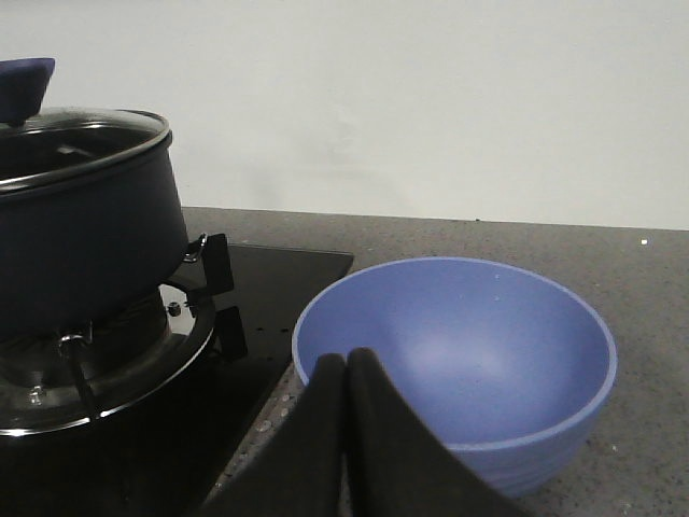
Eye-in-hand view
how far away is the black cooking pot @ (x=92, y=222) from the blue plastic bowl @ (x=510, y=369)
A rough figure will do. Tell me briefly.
Somewhere around 243 mm.

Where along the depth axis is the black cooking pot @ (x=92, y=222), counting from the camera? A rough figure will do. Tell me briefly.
Roughly 281 mm.

